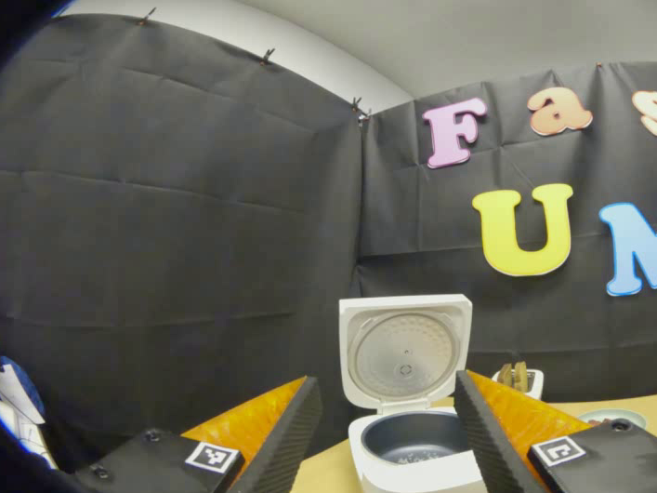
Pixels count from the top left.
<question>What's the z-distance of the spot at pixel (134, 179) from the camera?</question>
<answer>0.706 meters or so.</answer>
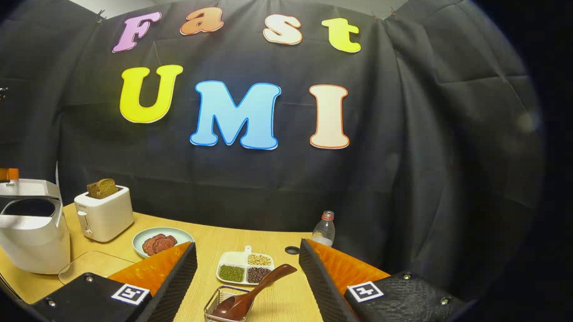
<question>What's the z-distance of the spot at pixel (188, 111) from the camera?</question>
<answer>0.746 meters or so.</answer>
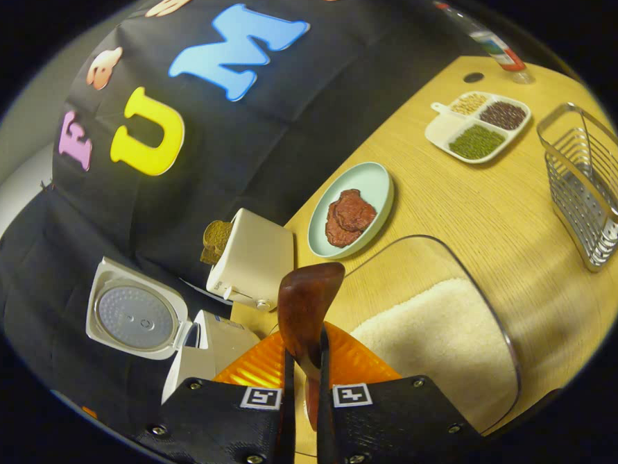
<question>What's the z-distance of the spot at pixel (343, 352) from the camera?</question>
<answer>0.101 meters or so.</answer>
